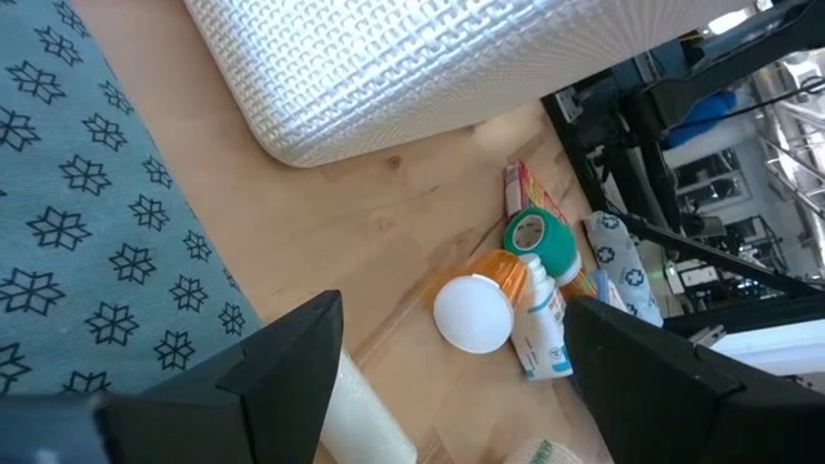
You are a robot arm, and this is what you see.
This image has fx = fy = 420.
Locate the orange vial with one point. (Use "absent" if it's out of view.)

(477, 309)

